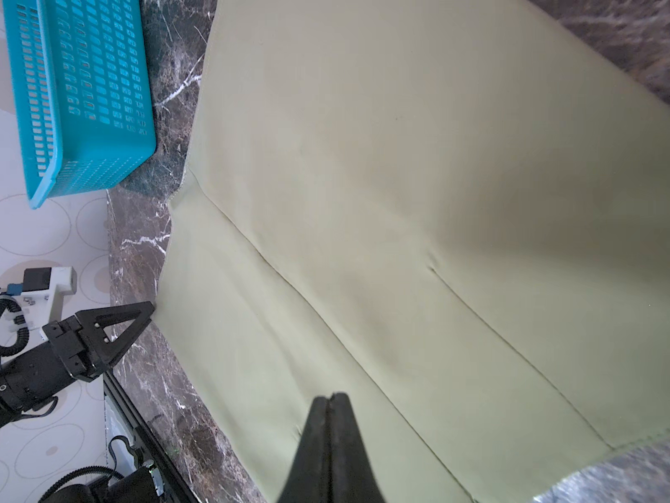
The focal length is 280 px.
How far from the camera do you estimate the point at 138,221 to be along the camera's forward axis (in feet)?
1.419

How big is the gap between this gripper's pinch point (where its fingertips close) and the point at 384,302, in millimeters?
97

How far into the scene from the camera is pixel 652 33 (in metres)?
0.107

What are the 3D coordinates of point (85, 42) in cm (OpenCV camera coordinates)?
(-27.1, -21.2, 30.0)

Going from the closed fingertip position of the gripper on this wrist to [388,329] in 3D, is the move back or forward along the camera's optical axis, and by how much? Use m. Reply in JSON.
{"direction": "forward", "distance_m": 0.089}

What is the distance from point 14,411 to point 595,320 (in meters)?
0.502

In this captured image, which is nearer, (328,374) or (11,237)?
(328,374)

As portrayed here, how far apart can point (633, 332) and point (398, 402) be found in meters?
0.121

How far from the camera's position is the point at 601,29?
0.115 metres

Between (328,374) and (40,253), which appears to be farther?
(40,253)

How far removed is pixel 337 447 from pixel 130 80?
0.442 metres

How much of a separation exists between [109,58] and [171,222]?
0.188 m

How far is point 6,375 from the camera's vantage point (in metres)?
0.295

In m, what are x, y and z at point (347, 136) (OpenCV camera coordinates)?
(0.009, -0.073, 0.190)

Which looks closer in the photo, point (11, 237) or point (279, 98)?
point (279, 98)

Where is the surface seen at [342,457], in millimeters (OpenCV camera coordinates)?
(2, 46, 67)

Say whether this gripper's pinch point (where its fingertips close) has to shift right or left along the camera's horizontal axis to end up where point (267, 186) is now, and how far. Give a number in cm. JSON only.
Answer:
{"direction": "left", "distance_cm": 5.7}

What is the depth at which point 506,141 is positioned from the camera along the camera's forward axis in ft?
0.448

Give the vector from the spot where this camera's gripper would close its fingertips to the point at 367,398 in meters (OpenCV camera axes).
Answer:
(0.024, 0.047, 0.104)

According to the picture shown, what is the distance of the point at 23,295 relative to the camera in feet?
1.098

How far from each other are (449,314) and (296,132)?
16.3cm

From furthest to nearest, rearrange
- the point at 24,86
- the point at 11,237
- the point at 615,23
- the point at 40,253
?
the point at 40,253
the point at 11,237
the point at 24,86
the point at 615,23

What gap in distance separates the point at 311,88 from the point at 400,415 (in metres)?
0.221

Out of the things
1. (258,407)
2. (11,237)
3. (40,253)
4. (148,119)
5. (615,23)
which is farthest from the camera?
(40,253)

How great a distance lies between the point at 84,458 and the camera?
0.637 m

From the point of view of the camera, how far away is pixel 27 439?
553 millimetres

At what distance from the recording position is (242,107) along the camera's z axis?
10.02 inches
